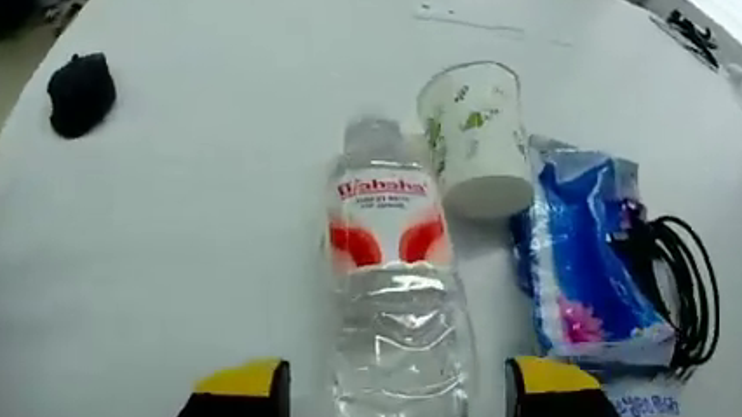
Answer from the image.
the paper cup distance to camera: 20.2 centimeters
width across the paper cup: 5.6 centimeters
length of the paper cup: 9.5 centimeters
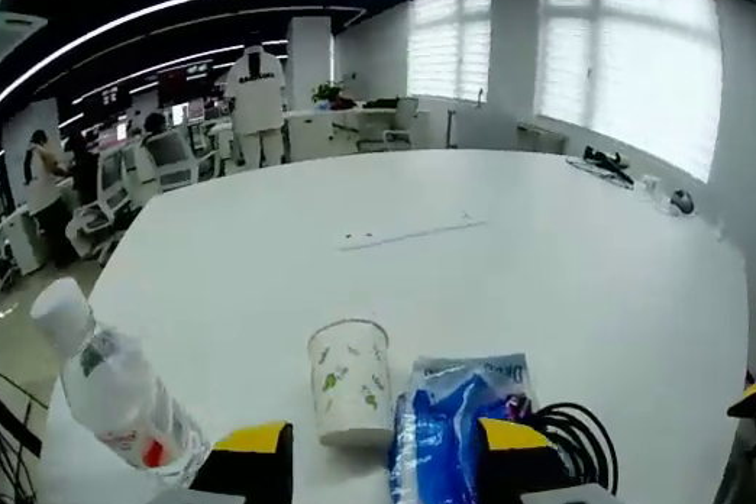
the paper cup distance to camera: 19.3 centimeters
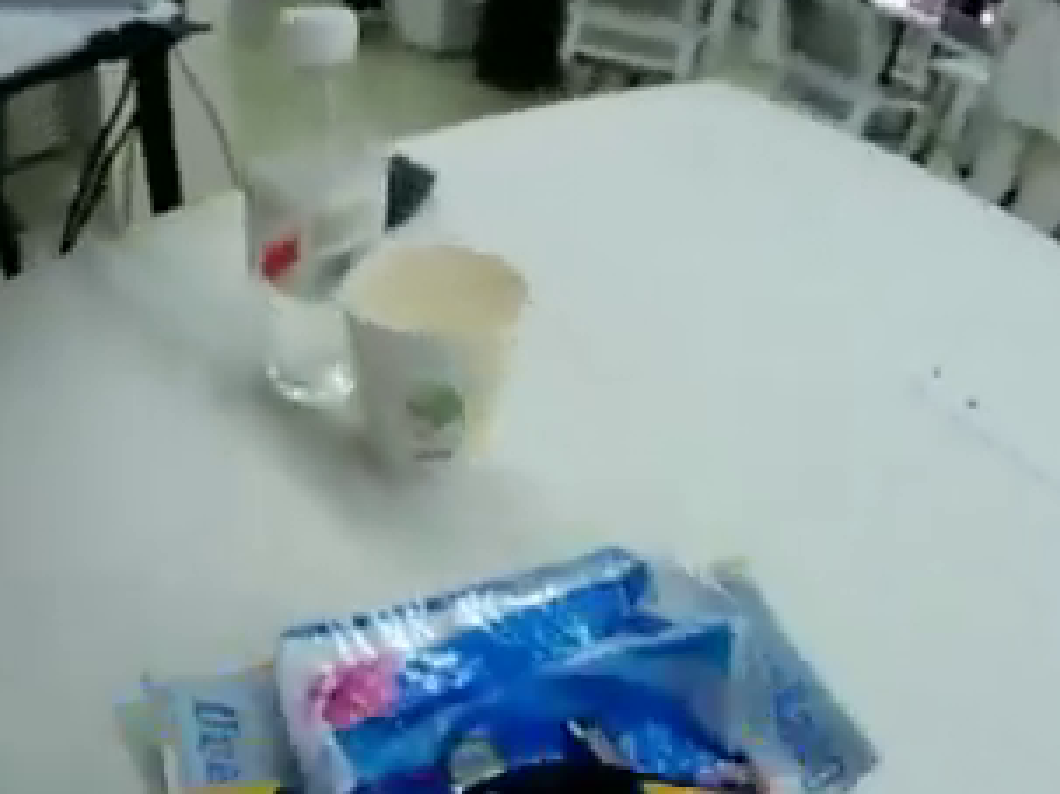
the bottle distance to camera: 27.5 centimeters
